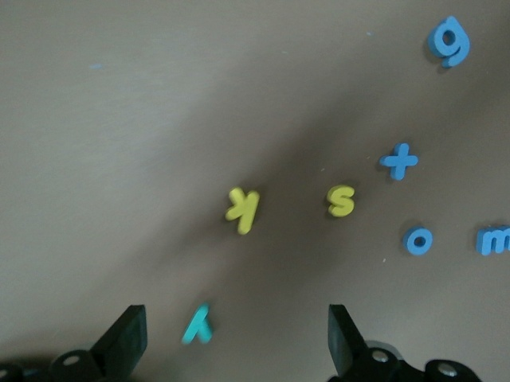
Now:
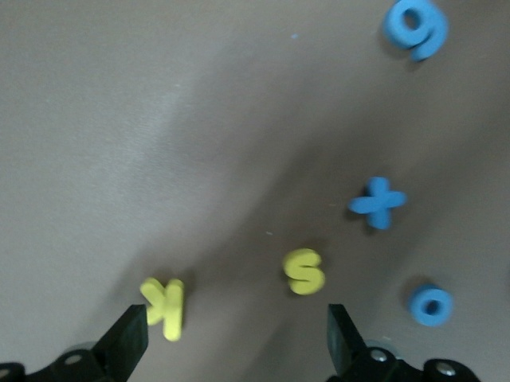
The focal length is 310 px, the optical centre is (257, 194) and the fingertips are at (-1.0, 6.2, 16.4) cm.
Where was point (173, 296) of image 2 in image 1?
[251, 201]
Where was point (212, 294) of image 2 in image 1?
[275, 206]
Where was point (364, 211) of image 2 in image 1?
[389, 165]
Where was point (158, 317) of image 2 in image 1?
[239, 214]
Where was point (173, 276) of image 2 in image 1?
[251, 188]
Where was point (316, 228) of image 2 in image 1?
[355, 171]
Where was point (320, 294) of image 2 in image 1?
[348, 218]
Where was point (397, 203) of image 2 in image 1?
[412, 163]
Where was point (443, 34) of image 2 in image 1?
[466, 52]
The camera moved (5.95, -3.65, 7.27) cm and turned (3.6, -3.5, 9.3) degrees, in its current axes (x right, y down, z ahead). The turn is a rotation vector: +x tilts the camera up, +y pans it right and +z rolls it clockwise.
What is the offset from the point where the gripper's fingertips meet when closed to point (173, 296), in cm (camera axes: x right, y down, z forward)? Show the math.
Match in image 1: (251, 201)
Lens distortion: small
Without the rotation = (251, 201) rotated by (-3.6, 3.5, -9.3) degrees = (273, 220)
Parallax in x = 273 - 173 = 100 px
Pixels from centre = 273 - 257 = 16 px
Depth = (focal length · move right - pixels from centre · move ahead) / parallax = (310 · 5.95 - 16 · 7.27) / 100 = (1844.5 - 116.32) / 100 = 1728.18 / 100 = 17.3 cm
Right of the camera = (x - centre x) · depth / focal length = (173 - 257) · 17.3 / 310 = -4.7 cm
Down from the camera = (y - centre y) · depth / focal length = (296 - 194) · 17.3 / 310 = 5.7 cm
From the fingertips = (right, down, depth) - fingertips = (-4.7, 5.7, 17.3) - (-1.0, 6.2, 16.4) = (-3.7, -0.5, 0.9) cm
Between the fingers? maybe
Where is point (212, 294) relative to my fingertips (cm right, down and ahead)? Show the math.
Match in image 1: (275, 206)
Lens distortion: small
Without the rotation = (275, 206) rotated by (-3.6, 3.5, -9.3) degrees = (297, 221)
Parallax in x = 297 - 212 = 85 px
Pixels from centre = 297 - 257 = 40 px
Depth = (focal length · move right - pixels from centre · move ahead) / parallax = (310 · 5.95 - 40 · 7.27) / 85 = (1844.5 - 290.8) / 85 = 1553.7 / 85 = 18.3 cm
Right of the camera = (x - centre x) · depth / focal length = (212 - 257) · 18.3 / 310 = -2.7 cm
Down from the camera = (y - centre y) · depth / focal length = (294 - 194) · 18.3 / 310 = 5.9 cm
From the fingertips = (right, down, depth) - fingertips = (-2.7, 5.9, 18.3) - (-1.0, 6.2, 16.4) = (-1.7, -0.3, 1.9) cm
Between the fingers? no
